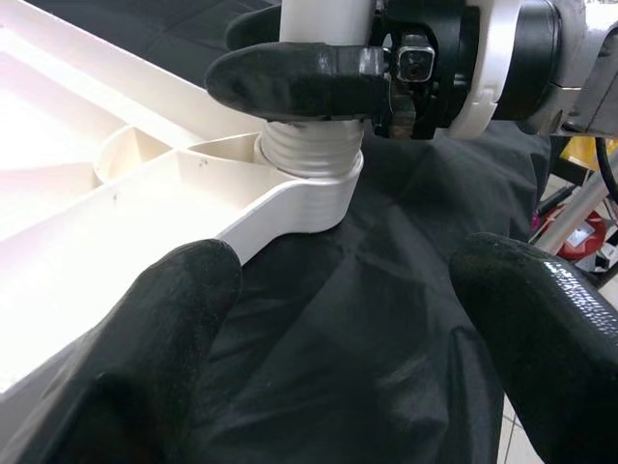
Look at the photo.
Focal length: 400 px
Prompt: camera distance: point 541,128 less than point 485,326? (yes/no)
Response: No.

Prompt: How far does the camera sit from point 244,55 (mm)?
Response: 128 mm.

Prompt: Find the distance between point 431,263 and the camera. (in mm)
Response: 191 mm.

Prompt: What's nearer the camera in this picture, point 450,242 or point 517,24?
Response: Point 517,24.

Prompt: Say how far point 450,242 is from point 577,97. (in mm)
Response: 87 mm.

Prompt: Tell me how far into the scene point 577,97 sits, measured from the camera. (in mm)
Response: 143 mm.

